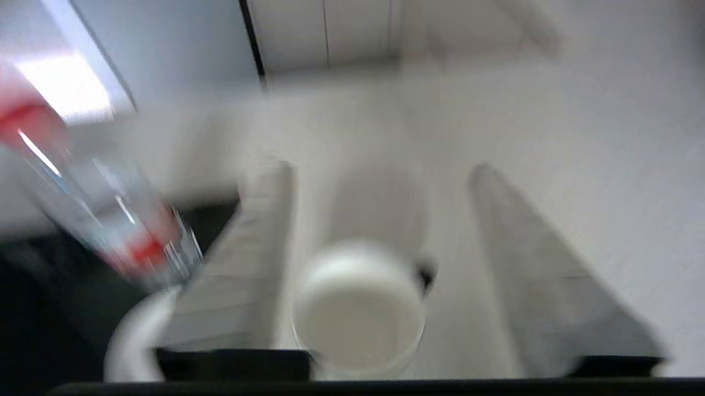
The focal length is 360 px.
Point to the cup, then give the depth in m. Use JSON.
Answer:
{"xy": [357, 316], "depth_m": 0.240}

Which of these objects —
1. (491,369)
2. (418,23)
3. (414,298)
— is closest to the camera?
(414,298)

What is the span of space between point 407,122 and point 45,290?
42.4 cm

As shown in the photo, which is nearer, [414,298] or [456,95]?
[414,298]

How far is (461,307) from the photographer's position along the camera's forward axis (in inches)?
12.76

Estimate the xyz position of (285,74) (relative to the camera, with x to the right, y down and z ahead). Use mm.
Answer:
(-347, -623, 1761)

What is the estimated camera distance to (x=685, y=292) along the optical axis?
13.02 inches

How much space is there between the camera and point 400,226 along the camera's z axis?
1.224 feet

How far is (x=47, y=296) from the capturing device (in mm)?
333

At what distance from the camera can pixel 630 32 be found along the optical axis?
23.01 inches

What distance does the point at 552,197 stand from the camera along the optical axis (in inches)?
15.44

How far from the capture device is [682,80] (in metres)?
0.509

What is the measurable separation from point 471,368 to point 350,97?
0.361 metres

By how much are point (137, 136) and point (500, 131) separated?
459 millimetres

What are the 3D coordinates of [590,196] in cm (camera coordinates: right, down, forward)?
(25.8, -0.5, 39.2)

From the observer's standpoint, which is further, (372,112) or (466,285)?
(372,112)

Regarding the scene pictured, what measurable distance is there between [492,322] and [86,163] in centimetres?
33.4

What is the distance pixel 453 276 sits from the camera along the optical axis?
0.341 meters
